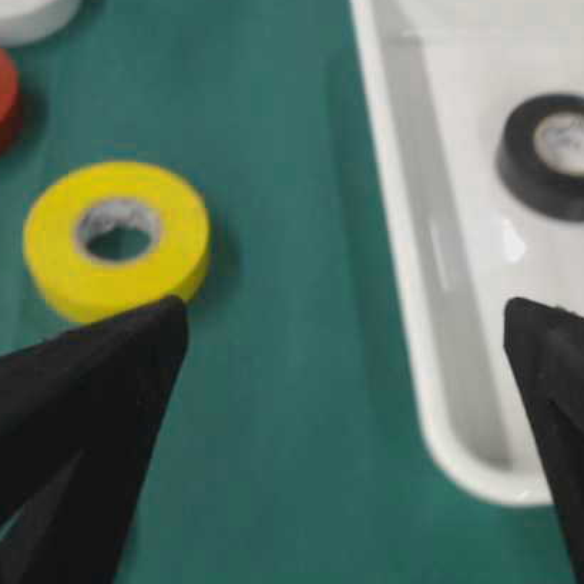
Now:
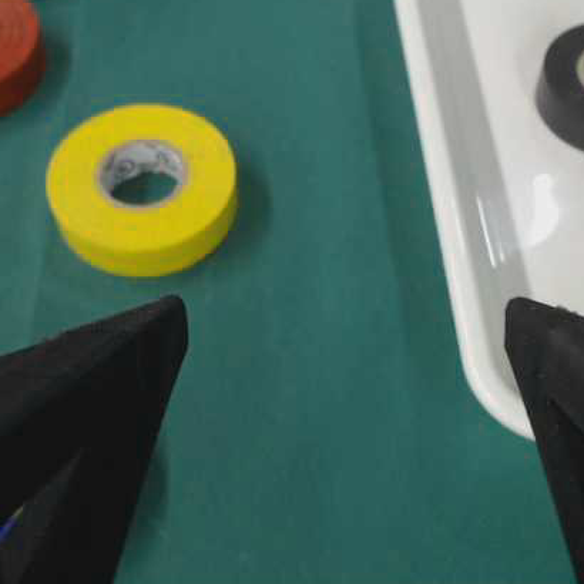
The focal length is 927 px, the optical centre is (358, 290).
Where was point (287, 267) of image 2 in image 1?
[256, 323]
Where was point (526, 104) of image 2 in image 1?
[486, 168]
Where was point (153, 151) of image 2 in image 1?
[128, 208]
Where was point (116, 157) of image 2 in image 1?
[92, 213]
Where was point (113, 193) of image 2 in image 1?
[89, 248]
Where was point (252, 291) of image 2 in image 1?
[222, 347]
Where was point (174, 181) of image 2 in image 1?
[148, 238]
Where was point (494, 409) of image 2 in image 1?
[454, 469]
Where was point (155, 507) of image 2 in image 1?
[126, 560]
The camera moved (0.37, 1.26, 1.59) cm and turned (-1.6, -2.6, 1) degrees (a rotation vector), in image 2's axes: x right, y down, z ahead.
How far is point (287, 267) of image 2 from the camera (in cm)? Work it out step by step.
Match in image 1: (256, 323)
Lens distortion: small
Without the rotation = (256, 323) rotated by (1.6, 2.6, -1) degrees = (299, 298)
Disparity in y = 298 − 267 = 31 px
Pixels from centre = 298 − 290 = 8 px
Depth = (focal length × move down − pixels from centre × move ahead) / disparity = (927 × 1.26 − 8 × 1.59) / 31 = (1168.02 − 12.72) / 31 = 1155.3 / 31 = 37.3 cm
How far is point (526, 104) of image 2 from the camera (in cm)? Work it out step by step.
Match in image 1: (486, 168)
Lens distortion: small
Without the rotation = (486, 168) rotated by (1.6, 2.6, -1) degrees = (527, 138)
Disparity in y = 138 − 104 = 34 px
Pixels from centre = 138 − 290 = -152 px
Depth = (focal length × move down − pixels from centre × move ahead) / disparity = (927 × 1.26 − (-152) × 1.59) / 34 = (1168.02 − (-241.68)) / 34 = 1409.7 / 34 = 41.5 cm
